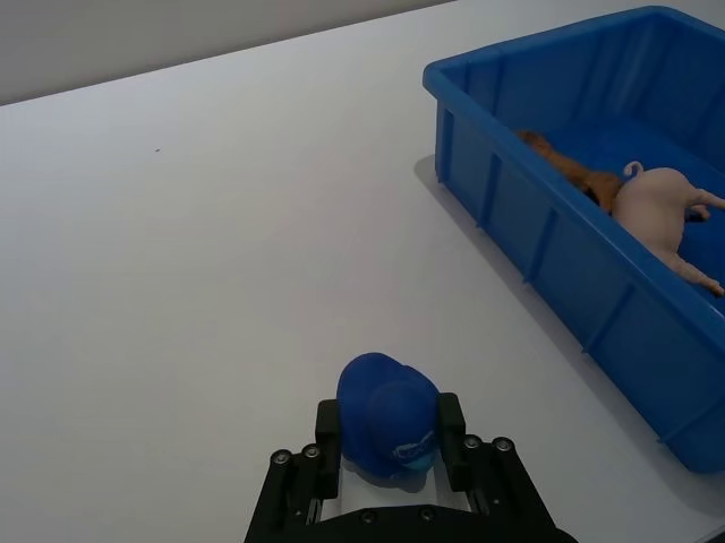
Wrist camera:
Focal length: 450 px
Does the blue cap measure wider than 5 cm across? Nope.
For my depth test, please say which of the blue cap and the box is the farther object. The box is more distant.
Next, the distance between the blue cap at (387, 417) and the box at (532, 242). They're about 11.7 cm apart.
